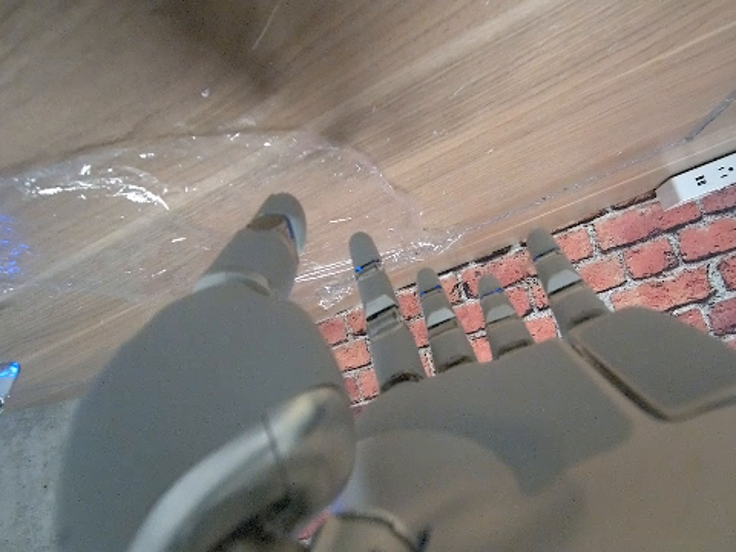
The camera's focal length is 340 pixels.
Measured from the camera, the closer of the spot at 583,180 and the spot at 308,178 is the spot at 308,178.
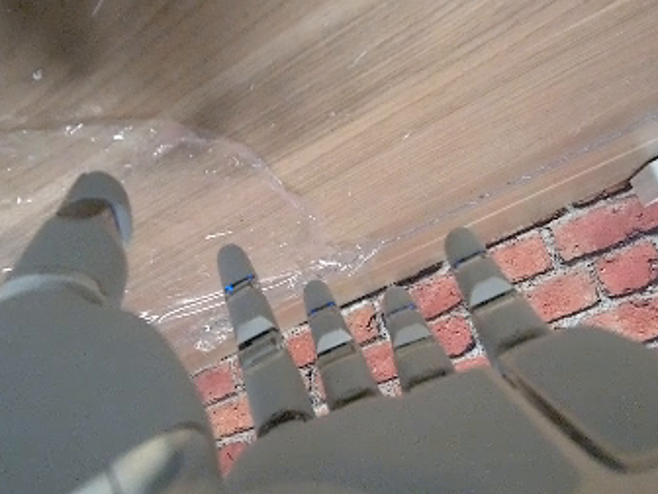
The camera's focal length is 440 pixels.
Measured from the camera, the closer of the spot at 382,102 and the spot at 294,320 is the spot at 382,102.
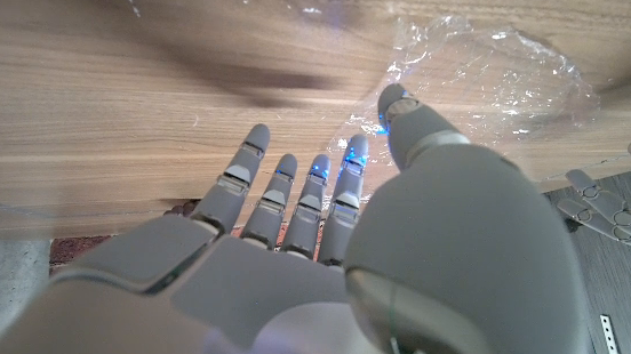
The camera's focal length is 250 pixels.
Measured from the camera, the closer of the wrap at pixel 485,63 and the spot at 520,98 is the wrap at pixel 485,63.
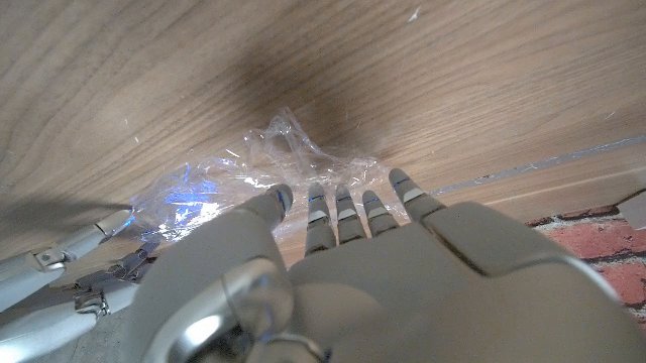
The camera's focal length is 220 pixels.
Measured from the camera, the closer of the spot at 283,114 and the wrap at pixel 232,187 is the spot at 283,114.
